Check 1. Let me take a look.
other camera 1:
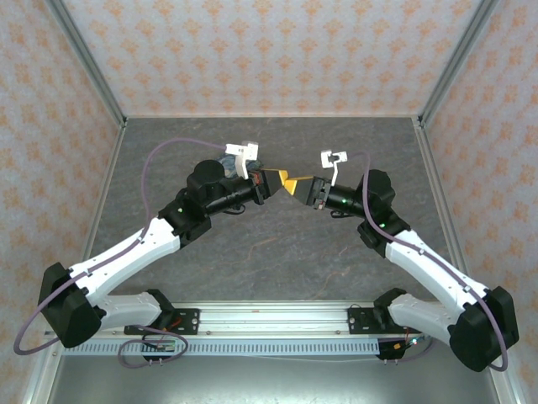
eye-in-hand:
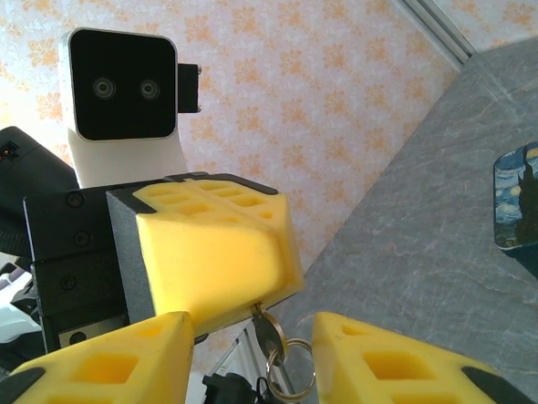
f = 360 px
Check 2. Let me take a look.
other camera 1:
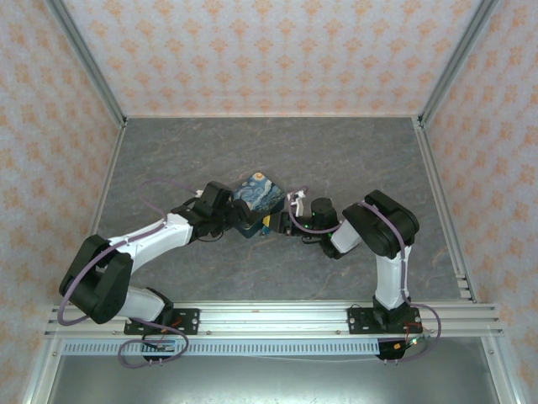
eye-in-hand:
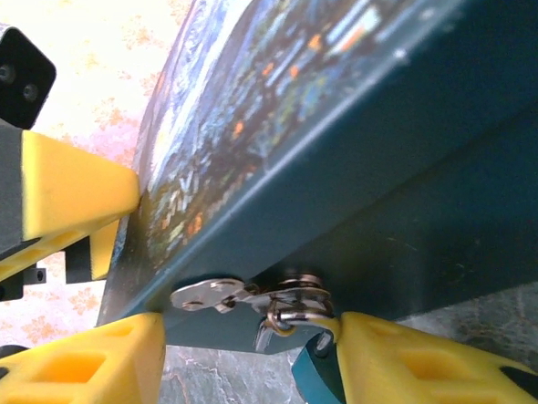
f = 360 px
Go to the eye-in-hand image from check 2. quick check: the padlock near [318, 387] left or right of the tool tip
Right.
